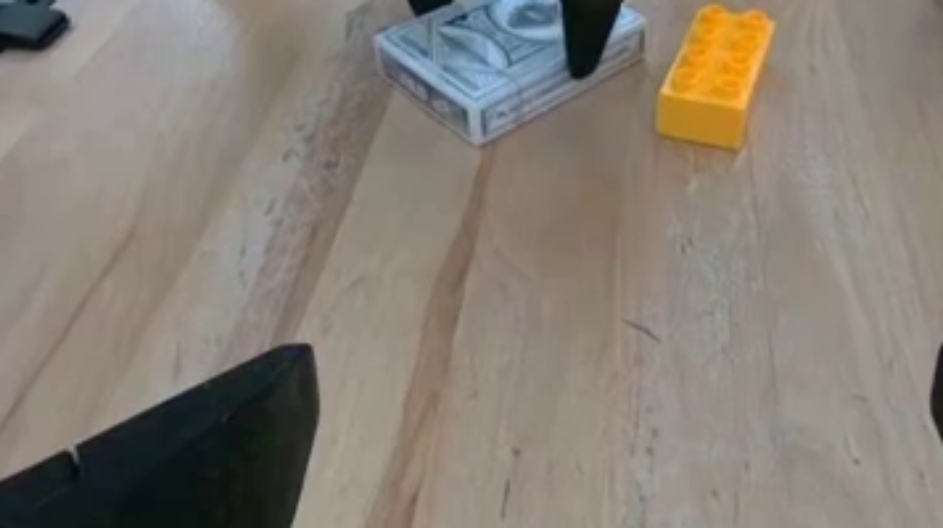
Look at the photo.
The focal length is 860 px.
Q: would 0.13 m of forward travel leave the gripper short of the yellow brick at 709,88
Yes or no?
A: Yes.
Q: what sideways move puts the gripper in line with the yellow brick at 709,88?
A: Right: 5.0 cm.
